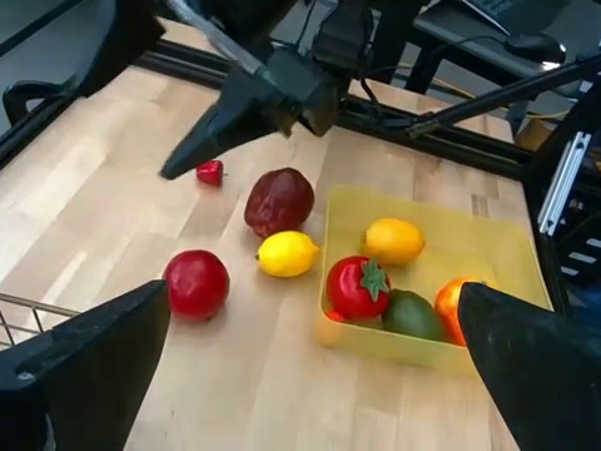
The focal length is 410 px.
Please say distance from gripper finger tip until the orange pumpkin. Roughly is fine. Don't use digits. Thirty-eight centimetres.
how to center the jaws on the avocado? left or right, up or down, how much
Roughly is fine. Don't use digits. Right: twelve centimetres, down: seventeen centimetres.
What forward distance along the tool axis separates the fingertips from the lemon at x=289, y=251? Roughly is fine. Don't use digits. Thirty-one centimetres.
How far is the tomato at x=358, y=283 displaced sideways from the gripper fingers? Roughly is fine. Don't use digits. Right: seven centimetres.
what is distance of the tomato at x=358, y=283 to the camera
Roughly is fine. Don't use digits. Forty-one centimetres.
